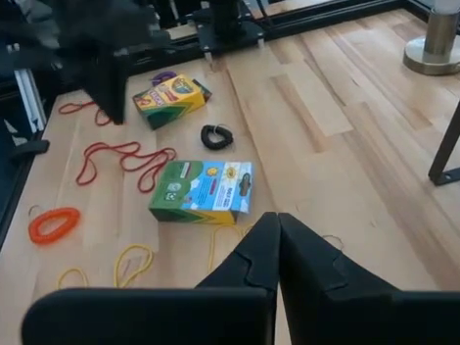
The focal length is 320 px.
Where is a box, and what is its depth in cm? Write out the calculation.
Position in the image: (203, 189)
Opposite edges: (155, 191), (250, 193)
Apparent size = sqrt((250 - 155)**2 + (193 - 191)**2) = 95 px
Physical size ~ 11.2 cm
Distance = focal length * physical size / apparent size = 320 * 11.2 / 95 = 37.7 cm
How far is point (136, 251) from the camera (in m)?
0.350
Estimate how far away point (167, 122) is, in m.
0.501
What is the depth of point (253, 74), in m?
0.561
